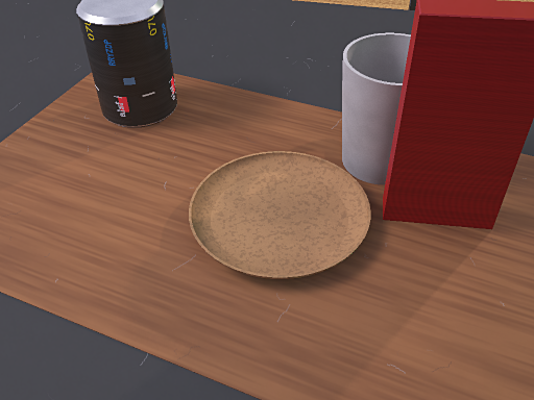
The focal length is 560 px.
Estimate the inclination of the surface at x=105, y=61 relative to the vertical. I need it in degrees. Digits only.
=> 0
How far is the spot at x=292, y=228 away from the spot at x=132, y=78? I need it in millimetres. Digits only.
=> 200
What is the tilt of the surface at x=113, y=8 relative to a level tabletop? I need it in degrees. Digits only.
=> 0
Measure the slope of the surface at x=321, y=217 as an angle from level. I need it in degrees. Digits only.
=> 0
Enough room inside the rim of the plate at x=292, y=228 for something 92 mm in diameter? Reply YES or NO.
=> YES
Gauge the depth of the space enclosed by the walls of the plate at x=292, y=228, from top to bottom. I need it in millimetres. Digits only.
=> 10
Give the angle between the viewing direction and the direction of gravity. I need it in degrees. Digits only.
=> 47
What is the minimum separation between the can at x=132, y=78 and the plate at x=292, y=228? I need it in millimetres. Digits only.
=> 101
